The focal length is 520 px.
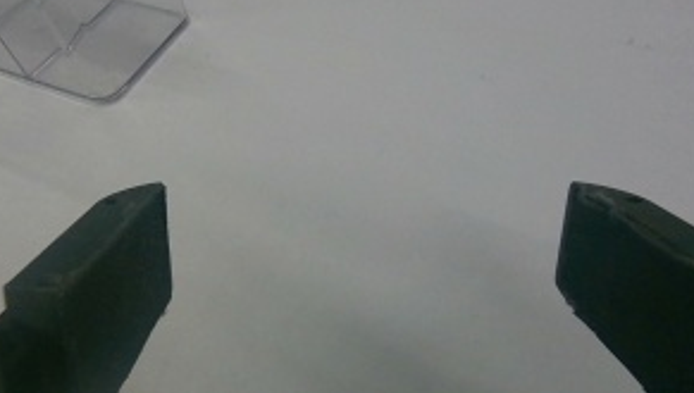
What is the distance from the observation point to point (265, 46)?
21.3 cm

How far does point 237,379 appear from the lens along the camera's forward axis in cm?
13.7

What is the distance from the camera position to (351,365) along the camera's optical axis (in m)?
0.14

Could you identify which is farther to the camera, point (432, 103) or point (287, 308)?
point (432, 103)

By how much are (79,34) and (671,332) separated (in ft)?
0.67

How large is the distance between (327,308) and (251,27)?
134 mm

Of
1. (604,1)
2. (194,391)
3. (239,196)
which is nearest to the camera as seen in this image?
(194,391)

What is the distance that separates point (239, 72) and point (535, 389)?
15.1cm

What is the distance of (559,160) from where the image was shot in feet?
0.57

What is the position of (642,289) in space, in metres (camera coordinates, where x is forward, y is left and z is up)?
(0.079, -0.043, -0.014)

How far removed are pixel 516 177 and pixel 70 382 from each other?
14.3 cm

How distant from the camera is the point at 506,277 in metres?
0.15

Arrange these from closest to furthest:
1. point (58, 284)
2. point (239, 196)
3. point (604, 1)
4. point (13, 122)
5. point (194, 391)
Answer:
1. point (58, 284)
2. point (194, 391)
3. point (239, 196)
4. point (13, 122)
5. point (604, 1)

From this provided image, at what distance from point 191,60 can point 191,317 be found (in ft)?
0.37

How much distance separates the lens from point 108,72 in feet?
0.68

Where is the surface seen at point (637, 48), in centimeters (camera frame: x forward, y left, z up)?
(20.2, -11.1, 5.7)

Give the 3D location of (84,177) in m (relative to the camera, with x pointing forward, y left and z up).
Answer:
(0.178, 0.093, 0.007)

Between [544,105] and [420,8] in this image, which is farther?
[420,8]

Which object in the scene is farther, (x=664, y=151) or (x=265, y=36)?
(x=265, y=36)

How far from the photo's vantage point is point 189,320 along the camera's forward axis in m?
0.15

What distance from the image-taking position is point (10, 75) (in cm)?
21.2

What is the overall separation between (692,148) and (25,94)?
0.815ft

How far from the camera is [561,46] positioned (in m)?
0.20
